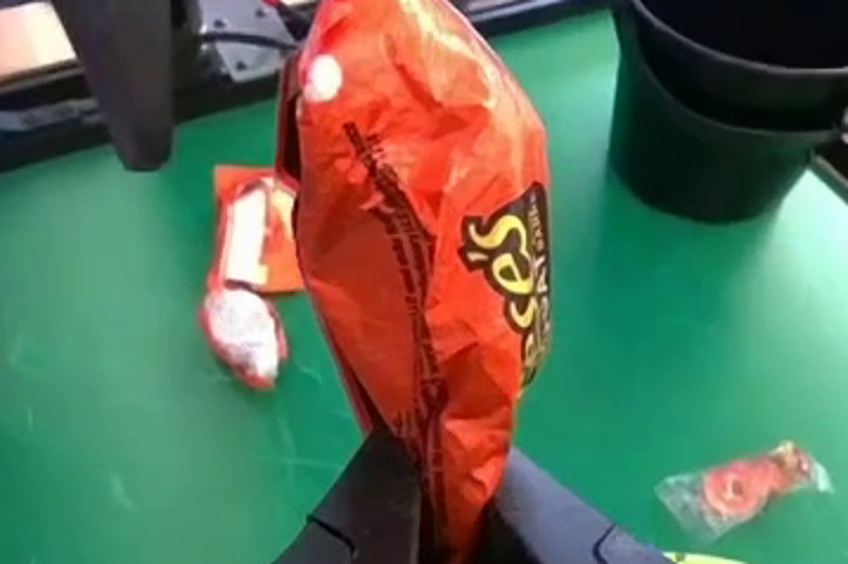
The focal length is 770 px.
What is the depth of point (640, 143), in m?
0.433
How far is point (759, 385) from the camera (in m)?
0.387
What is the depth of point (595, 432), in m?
0.372
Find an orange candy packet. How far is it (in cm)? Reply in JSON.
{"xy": [413, 133], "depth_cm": 8.0}
